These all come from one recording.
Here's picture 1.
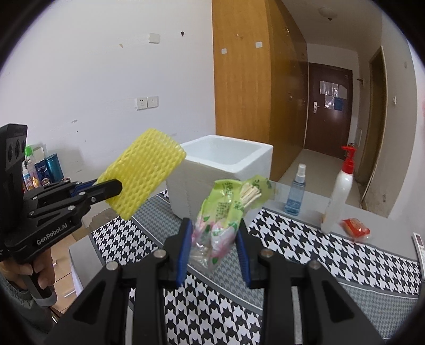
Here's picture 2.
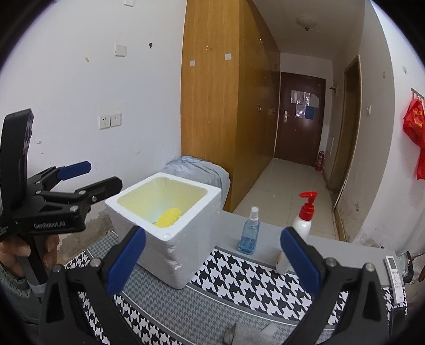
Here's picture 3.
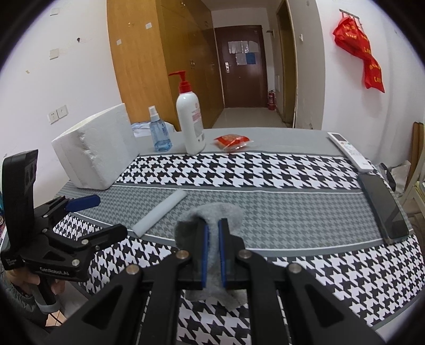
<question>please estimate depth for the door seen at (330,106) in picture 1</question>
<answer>That's 99.6 inches.</answer>
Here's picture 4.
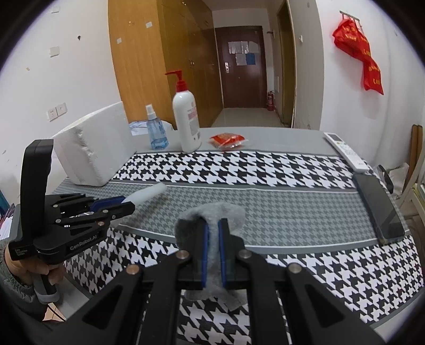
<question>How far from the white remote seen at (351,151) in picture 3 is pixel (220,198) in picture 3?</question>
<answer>Best guess: 13.4 inches.</answer>
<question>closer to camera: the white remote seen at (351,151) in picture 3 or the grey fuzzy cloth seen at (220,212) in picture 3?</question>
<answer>The grey fuzzy cloth is closer to the camera.</answer>
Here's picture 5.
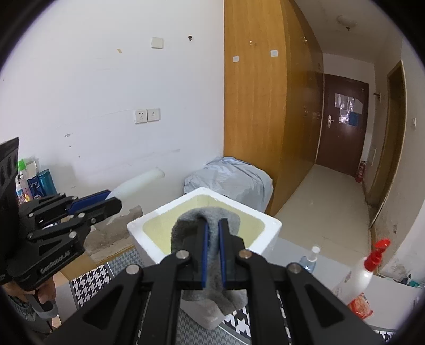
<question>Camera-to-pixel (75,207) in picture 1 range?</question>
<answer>About 3.8 inches.</answer>
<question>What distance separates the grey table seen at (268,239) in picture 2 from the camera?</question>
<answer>16.2 inches, roughly.</answer>
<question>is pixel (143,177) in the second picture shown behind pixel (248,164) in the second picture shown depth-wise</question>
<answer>No.</answer>
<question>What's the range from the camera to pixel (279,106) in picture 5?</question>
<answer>41.6 inches.</answer>
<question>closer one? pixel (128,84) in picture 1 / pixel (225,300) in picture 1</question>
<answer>Pixel (225,300) in picture 1 is nearer.</answer>
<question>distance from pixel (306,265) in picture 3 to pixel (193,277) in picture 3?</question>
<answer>Around 6.1 inches.</answer>
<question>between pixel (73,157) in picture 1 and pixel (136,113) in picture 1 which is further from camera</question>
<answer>Pixel (136,113) in picture 1 lies farther out.</answer>
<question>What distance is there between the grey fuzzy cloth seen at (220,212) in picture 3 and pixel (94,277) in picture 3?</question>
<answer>It's about 8.4 inches.</answer>
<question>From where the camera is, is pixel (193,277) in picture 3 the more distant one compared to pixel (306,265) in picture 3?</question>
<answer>No.</answer>
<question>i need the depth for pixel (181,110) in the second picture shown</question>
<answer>Its depth is about 58.4 inches.</answer>
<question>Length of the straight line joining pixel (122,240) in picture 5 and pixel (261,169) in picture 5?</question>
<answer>It comes to 50.5 inches.</answer>
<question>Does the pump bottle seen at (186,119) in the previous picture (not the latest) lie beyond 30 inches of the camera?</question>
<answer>No.</answer>
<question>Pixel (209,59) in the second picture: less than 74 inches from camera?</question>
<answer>Yes.</answer>
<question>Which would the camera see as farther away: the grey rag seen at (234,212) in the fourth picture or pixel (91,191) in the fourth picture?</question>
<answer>It's pixel (91,191) in the fourth picture.</answer>
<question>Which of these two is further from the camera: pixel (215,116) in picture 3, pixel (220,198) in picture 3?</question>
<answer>Pixel (215,116) in picture 3, it's more distant.</answer>
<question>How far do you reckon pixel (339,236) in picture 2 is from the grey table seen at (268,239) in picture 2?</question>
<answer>Around 59.5 inches, point to point.</answer>
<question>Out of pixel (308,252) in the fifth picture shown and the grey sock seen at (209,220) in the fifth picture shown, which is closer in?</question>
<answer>That would be the grey sock seen at (209,220) in the fifth picture shown.</answer>
